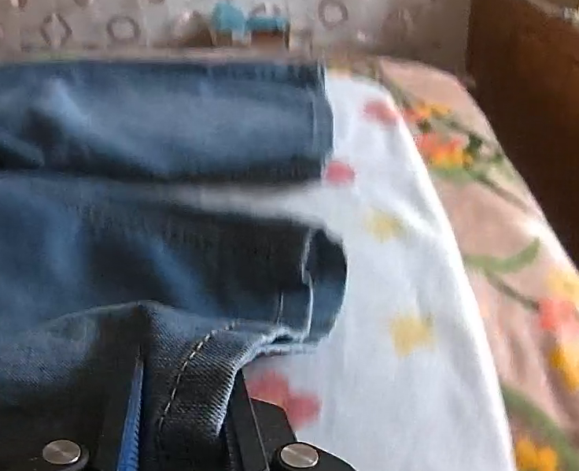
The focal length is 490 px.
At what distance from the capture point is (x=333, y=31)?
6.624 feet

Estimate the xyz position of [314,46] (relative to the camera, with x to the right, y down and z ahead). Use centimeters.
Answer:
(13.9, -83.7, 205.8)

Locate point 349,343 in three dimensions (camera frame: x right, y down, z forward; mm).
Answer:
(27, 46, 209)

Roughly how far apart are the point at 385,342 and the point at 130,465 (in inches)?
6.12

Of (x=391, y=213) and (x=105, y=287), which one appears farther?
(x=391, y=213)

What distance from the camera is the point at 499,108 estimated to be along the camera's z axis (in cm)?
182.9

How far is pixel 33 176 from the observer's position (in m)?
0.269

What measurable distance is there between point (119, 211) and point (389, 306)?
0.148m

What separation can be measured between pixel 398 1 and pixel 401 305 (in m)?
2.041

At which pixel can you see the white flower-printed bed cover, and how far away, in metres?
(392, 280), 0.245 metres

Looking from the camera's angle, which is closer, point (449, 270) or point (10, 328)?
point (10, 328)

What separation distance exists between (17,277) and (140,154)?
4.90 inches

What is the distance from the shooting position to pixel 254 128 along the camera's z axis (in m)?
0.375

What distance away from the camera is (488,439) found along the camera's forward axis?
17.3 cm

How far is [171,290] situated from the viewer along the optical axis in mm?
215

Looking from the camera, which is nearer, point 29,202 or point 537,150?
point 29,202

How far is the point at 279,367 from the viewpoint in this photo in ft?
0.639

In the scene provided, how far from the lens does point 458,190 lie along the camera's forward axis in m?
0.837
